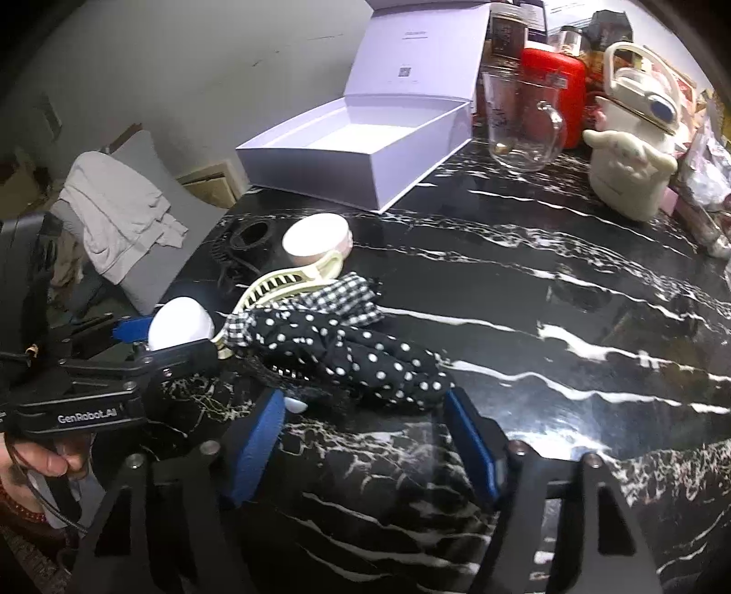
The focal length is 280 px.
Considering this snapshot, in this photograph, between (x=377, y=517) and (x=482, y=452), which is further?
(x=377, y=517)

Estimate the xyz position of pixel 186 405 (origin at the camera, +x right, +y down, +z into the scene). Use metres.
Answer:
(-0.123, 0.062, 0.161)

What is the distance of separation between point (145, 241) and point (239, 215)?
0.623 metres

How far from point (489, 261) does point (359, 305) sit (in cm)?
10.4

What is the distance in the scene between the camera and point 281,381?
0.439 ft

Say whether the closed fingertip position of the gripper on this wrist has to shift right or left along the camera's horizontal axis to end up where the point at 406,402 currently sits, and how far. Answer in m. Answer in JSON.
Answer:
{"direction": "right", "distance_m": 0.019}

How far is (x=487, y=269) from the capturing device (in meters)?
0.182

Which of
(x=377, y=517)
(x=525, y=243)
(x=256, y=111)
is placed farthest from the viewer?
(x=256, y=111)

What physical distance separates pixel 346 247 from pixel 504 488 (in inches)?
7.16

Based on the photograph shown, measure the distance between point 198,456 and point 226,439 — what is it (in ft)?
0.041

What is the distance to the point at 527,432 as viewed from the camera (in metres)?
0.117

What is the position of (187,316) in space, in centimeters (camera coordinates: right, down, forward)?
(-11.7, 0.0, 16.2)

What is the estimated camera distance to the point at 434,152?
0.260 meters

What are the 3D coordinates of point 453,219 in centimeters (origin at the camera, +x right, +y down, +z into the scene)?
(7.7, -8.2, 21.9)

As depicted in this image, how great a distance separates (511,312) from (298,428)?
145mm

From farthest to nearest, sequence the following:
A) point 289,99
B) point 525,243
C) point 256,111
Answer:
point 256,111 > point 289,99 > point 525,243

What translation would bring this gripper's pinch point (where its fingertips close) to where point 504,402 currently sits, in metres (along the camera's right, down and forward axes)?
(0.073, 0.009, 0.000)

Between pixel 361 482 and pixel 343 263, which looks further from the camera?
pixel 343 263

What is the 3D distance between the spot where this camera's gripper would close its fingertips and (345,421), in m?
0.025

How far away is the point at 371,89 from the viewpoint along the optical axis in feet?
1.105

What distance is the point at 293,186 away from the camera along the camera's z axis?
0.279 meters

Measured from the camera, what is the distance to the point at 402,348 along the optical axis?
12.2cm

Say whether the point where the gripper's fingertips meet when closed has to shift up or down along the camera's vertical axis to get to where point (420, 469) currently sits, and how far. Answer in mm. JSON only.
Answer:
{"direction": "down", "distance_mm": 37}

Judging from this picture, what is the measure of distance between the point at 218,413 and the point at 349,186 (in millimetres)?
206

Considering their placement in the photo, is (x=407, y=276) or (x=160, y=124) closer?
(x=407, y=276)

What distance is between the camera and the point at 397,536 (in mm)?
101

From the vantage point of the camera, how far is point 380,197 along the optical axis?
0.226 metres
